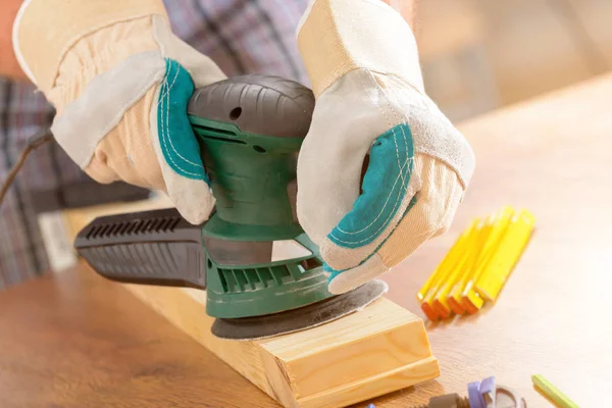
depth from camera for the power tool
Report lengths in cm. 66.4 centimetres
